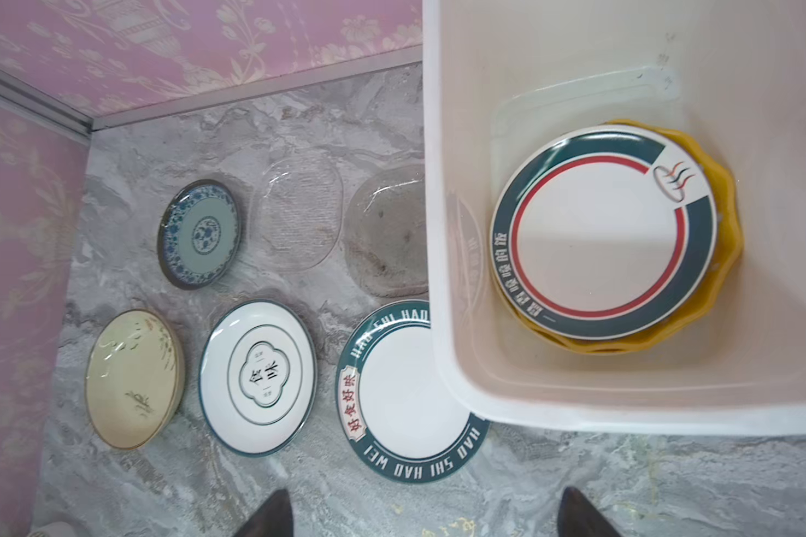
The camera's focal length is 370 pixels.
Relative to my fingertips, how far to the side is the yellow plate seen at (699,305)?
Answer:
It comes to 21.9 cm to the right.
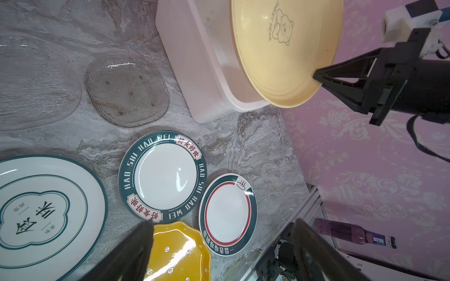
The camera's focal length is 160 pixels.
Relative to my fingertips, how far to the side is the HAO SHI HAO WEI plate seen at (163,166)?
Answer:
It comes to 13.1 cm to the left.
